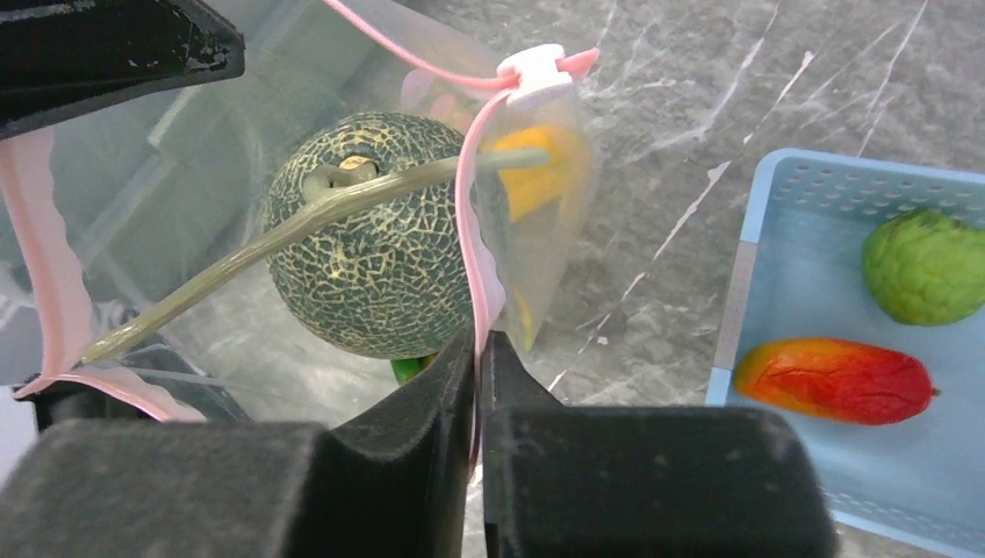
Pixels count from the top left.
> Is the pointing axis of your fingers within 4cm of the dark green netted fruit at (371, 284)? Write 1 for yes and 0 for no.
0
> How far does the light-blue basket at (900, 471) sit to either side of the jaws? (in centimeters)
27.5cm right.
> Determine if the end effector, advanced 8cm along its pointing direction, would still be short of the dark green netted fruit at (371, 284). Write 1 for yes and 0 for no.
0
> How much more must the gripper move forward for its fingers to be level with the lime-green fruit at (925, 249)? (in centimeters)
12.5cm.
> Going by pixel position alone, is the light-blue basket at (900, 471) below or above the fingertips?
Below.
